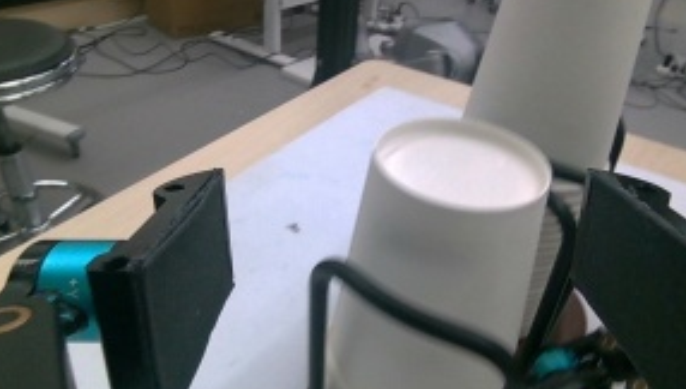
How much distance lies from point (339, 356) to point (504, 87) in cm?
12.9

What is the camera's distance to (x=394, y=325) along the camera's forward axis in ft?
0.541

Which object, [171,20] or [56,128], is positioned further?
[171,20]

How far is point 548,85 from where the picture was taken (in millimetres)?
206

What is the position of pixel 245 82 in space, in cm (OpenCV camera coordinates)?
(-39.0, -44.9, 211.7)

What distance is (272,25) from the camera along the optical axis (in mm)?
2230

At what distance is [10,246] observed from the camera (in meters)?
1.183

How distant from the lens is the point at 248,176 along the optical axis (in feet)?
1.360

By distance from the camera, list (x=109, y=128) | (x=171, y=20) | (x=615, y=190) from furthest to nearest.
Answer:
1. (x=171, y=20)
2. (x=109, y=128)
3. (x=615, y=190)

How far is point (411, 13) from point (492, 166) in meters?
2.954

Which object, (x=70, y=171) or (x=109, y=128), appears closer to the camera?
(x=70, y=171)

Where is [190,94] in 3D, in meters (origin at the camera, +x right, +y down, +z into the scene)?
(-0.577, -0.378, 1.999)

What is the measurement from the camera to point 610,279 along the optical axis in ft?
0.312

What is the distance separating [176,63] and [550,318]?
2256 mm

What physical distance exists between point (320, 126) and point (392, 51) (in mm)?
1893

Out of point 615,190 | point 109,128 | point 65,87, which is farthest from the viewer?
point 65,87

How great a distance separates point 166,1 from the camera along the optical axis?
241.3cm

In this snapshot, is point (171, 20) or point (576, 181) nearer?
point (576, 181)

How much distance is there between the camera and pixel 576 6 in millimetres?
192

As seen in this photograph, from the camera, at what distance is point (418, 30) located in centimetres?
198.9

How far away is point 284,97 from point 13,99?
124.4 centimetres

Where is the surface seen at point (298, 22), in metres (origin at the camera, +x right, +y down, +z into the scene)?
(-0.227, -0.886, 2.706)

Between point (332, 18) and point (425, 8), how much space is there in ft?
6.341
